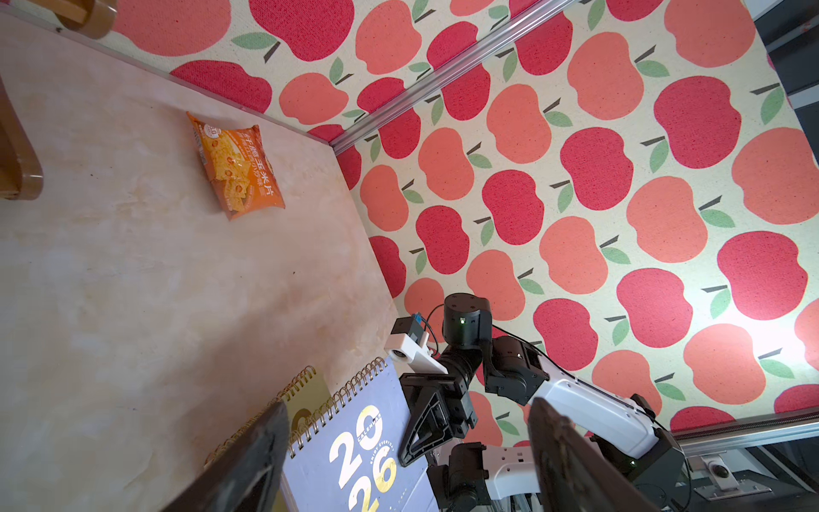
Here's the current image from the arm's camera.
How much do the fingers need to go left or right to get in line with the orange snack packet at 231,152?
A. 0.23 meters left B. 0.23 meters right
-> A.
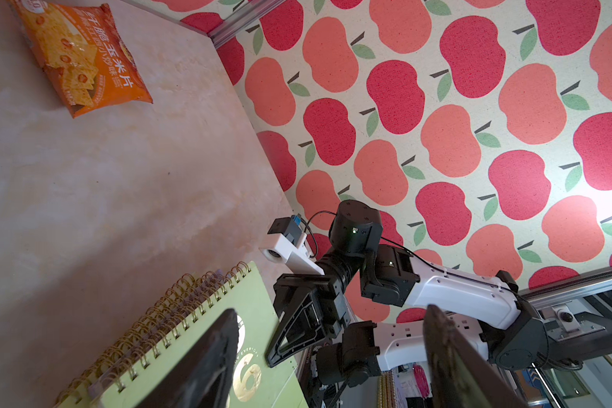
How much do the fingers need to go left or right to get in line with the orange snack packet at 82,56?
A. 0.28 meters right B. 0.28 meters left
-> B.
